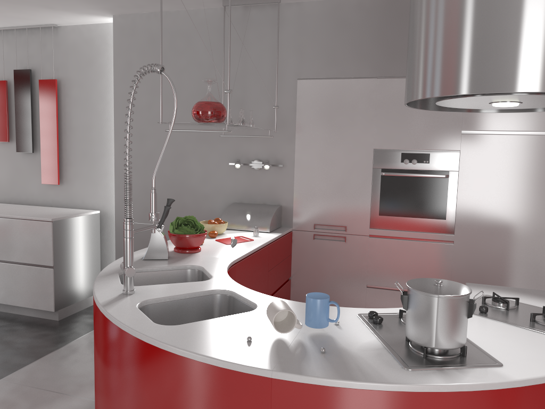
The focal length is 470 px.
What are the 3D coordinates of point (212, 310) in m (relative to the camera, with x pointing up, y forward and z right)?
(-0.45, 2.03, -0.26)

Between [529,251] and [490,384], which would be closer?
[490,384]

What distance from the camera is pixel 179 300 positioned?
76.5 inches

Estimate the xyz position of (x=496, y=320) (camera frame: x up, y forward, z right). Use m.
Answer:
(-0.42, 1.73, 0.82)

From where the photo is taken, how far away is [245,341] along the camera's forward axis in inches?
58.5

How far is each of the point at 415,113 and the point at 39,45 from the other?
359 cm

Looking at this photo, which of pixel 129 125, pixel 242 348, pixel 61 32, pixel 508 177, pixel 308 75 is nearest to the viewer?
pixel 242 348

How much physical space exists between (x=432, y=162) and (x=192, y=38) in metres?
2.13

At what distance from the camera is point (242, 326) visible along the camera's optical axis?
5.30ft

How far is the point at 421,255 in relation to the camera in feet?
11.4

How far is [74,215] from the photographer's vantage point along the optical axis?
412cm

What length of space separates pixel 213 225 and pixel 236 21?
65.1 inches

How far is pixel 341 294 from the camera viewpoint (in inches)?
145

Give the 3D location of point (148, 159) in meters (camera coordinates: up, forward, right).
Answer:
(0.39, 4.07, -1.07)

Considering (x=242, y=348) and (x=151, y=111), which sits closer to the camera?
(x=242, y=348)

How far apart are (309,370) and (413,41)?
3.50ft

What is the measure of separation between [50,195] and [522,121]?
4.20 metres

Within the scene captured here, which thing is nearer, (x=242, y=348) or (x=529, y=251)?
(x=242, y=348)

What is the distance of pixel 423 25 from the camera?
1.45 m

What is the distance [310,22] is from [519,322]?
2635 mm

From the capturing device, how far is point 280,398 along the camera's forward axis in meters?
1.29

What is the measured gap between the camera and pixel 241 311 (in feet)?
6.39

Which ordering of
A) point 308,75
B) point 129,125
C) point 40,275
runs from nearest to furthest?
point 129,125, point 308,75, point 40,275
